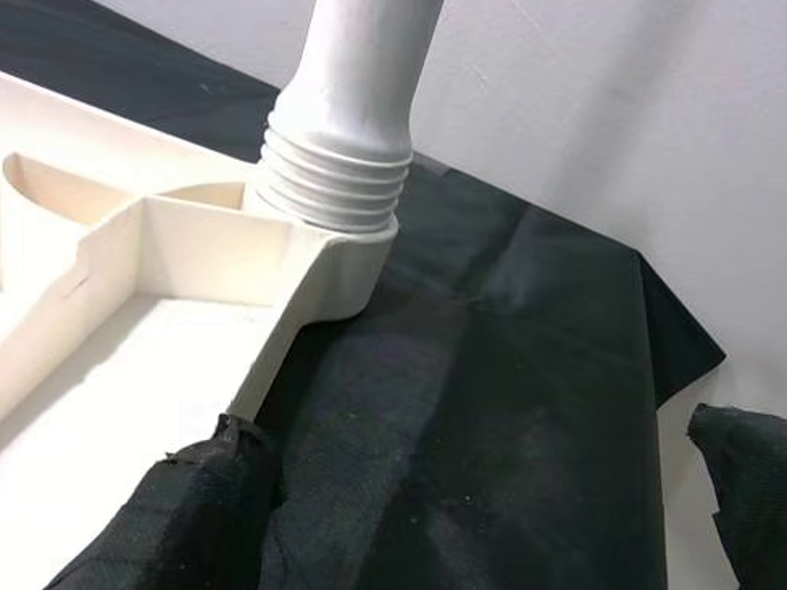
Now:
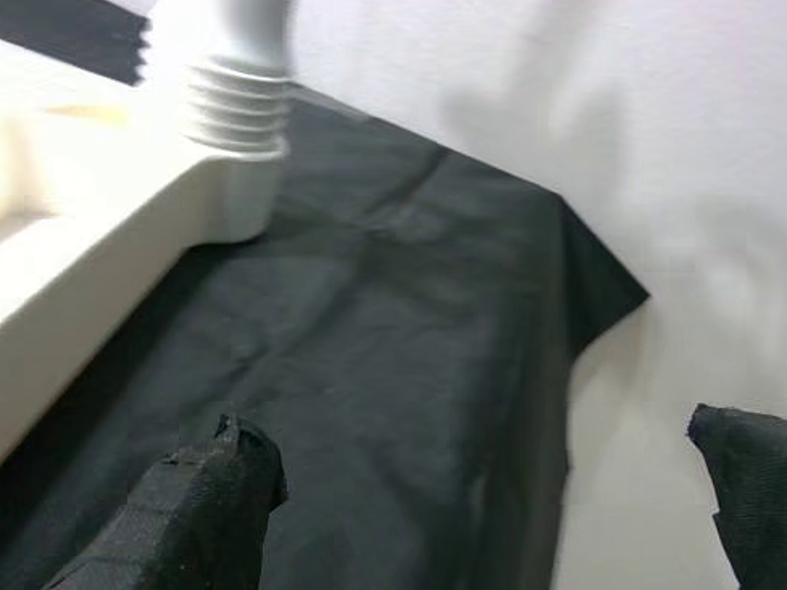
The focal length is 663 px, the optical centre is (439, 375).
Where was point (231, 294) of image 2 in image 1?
[344, 380]
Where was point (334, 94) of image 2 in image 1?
hidden
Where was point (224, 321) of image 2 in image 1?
[343, 413]
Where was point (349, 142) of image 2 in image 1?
[429, 196]
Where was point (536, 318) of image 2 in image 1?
[635, 395]
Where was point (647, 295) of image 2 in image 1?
[723, 357]
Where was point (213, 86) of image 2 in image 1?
[339, 174]
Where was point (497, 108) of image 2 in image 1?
[575, 161]
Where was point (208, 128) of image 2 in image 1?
[331, 213]
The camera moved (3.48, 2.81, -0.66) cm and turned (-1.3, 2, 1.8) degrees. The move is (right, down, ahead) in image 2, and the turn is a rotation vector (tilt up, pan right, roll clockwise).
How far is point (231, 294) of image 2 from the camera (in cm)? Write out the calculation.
Same point in image 1: (344, 380)
Lens distortion: small
With the camera's turn undone = (344, 380) rotated by (1.3, -2, -1.8) degrees = (320, 368)
Disparity in x = 320 - 231 = 89 px
Pixels from centre = 320 - 439 = -119 px
Depth = (focal length * move right - pixels from centre * move ahead) / disparity = (663 * 3.48 - (-119) * (-0.66)) / 89 = (2307.24 - 78.54) / 89 = 2228.7 / 89 = 25.0 cm
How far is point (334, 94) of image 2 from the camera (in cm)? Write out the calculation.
Same point in image 1: hidden, so can't triangulate
Depth: about 51.4 cm
